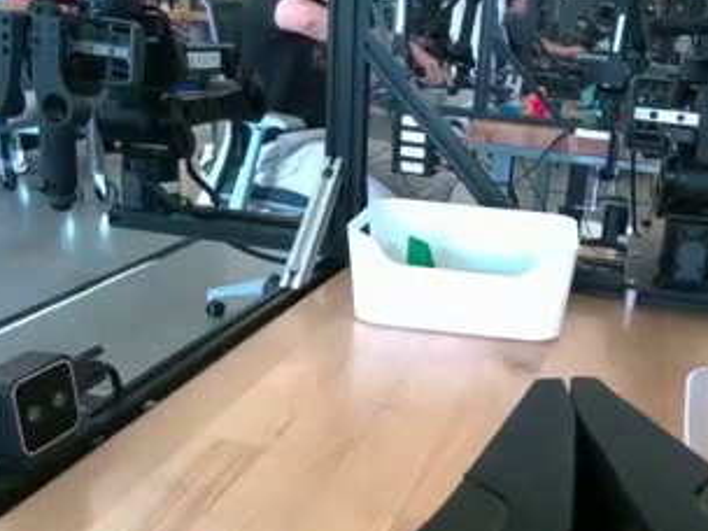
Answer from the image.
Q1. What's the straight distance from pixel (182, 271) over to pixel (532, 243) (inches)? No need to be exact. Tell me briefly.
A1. The straight-line distance between pixel (182, 271) and pixel (532, 243) is 114in.

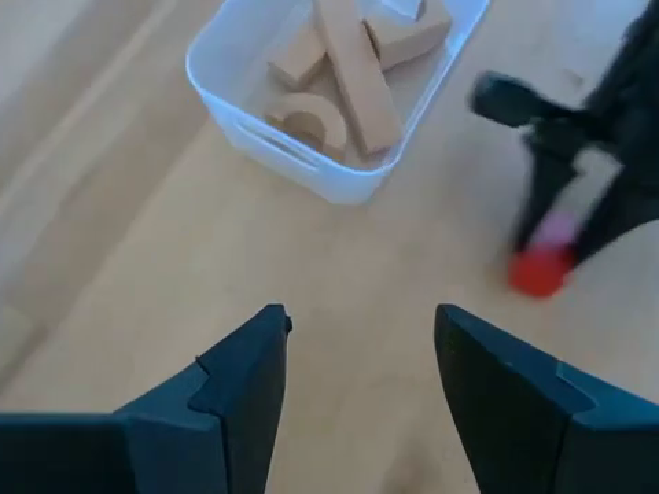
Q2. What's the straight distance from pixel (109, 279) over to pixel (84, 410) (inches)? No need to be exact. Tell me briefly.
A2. The straight-line distance between pixel (109, 279) and pixel (84, 410) is 3in.

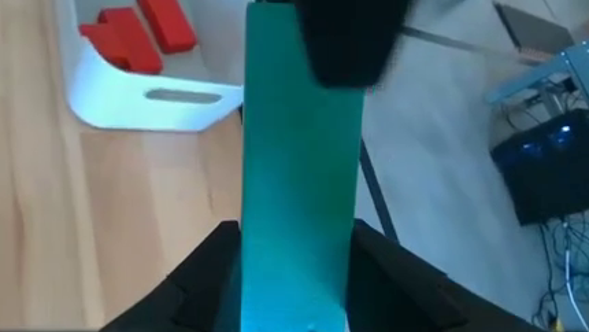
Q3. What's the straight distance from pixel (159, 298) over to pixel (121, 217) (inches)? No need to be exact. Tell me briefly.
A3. The straight-line distance between pixel (159, 298) and pixel (121, 217) is 10in.

